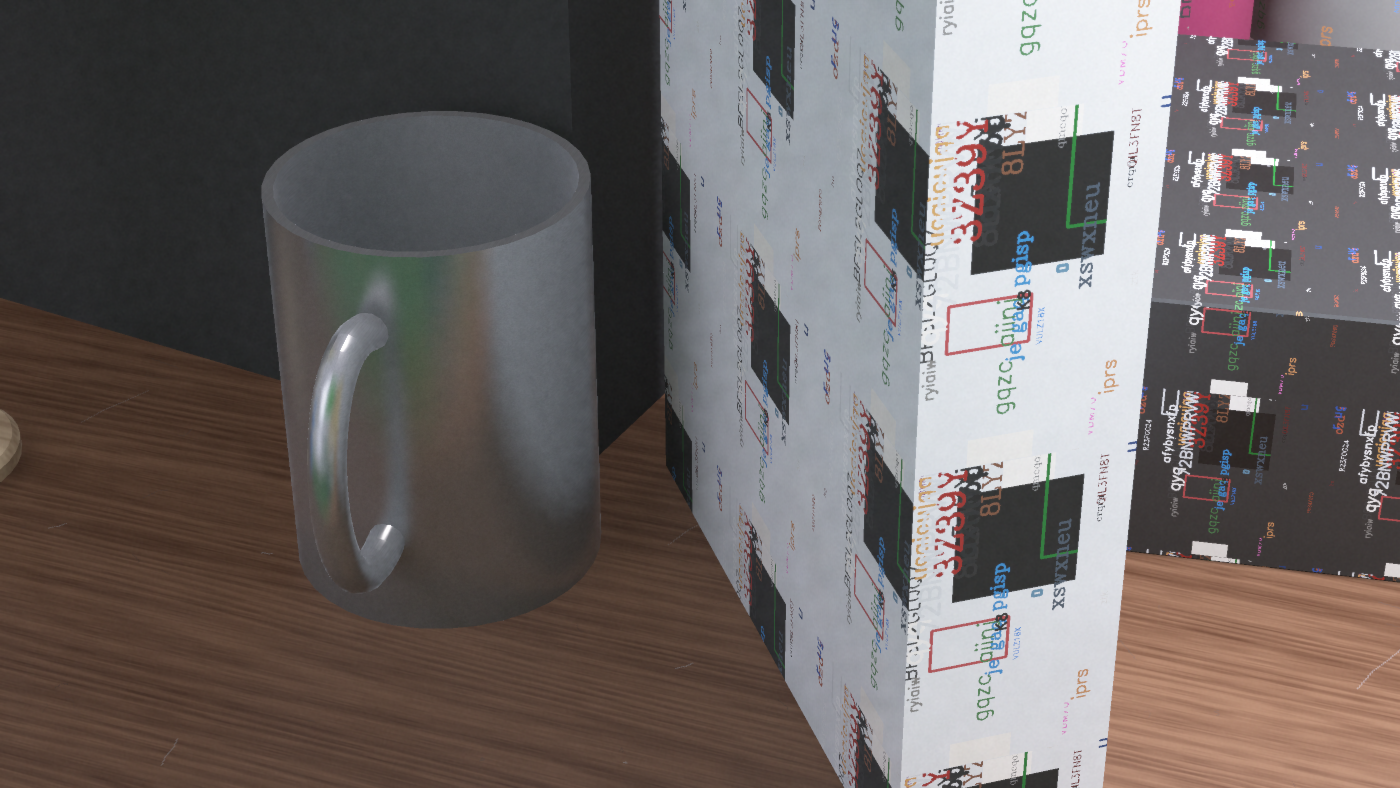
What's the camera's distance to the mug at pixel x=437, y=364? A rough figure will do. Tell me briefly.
Depth: 645 mm.

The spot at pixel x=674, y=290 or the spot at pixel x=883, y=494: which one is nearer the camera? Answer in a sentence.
That's the spot at pixel x=883, y=494.

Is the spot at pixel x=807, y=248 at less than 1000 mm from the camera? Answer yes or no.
yes

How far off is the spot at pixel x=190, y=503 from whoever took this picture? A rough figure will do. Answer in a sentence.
It's 741 mm away.

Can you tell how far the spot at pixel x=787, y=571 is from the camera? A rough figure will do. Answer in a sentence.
It's about 648 mm away.

